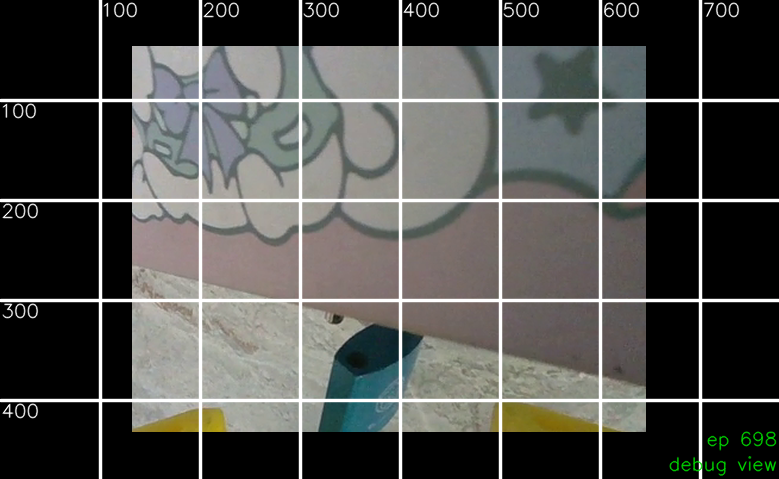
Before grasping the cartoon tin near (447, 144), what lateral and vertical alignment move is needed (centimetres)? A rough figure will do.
right 1 / up 6
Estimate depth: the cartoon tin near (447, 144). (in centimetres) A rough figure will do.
5
